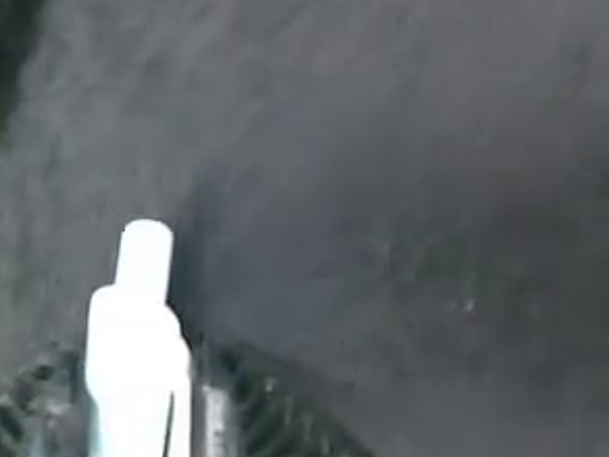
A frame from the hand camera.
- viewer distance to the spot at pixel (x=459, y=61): 10.3 centimeters
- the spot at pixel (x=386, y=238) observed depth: 11.3 centimeters
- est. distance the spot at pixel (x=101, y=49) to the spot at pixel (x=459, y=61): 3.8 centimeters
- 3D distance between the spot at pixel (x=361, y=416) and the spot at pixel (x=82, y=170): 5.0 centimeters
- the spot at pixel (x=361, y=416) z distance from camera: 12.6 centimeters
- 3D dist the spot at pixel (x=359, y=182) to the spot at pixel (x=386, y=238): 0.8 centimeters
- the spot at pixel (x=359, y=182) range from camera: 11.0 centimeters
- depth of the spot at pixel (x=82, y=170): 10.8 centimeters
